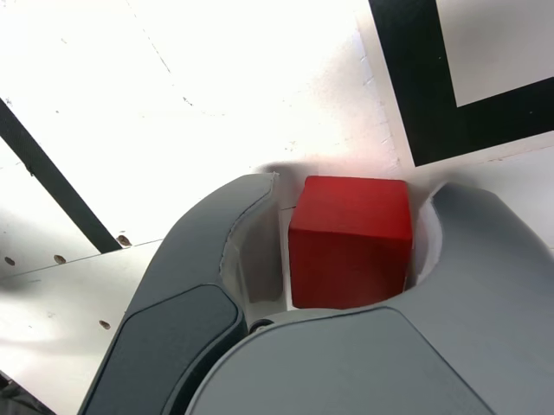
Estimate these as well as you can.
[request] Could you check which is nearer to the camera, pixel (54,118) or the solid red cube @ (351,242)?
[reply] the solid red cube @ (351,242)
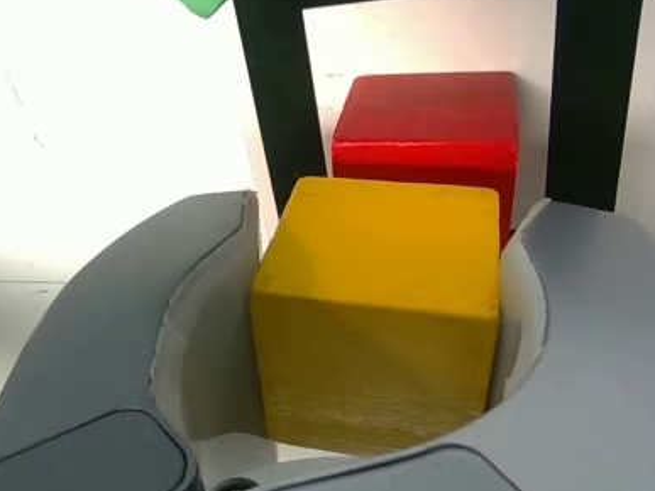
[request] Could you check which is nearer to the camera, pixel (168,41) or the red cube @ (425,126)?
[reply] the red cube @ (425,126)
